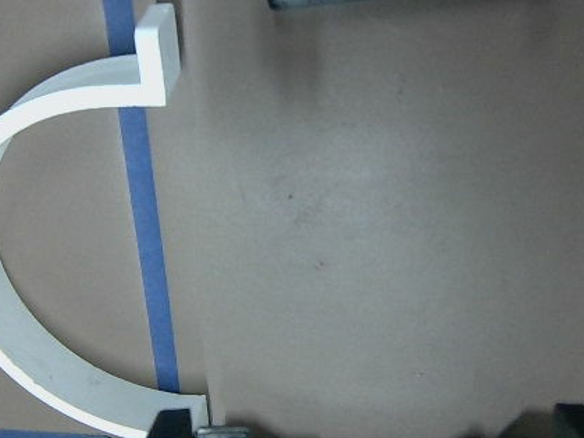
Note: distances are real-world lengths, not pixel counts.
The straight-line distance between pixel column 280, row 143 and pixel column 249, row 92 is 2 cm.
Looking through the camera, pixel column 244, row 10 is about 21 cm away.
From the lens, pixel column 249, row 92 is about 22 cm away.
The camera sees pixel column 302, row 205 at a depth of 24 cm.
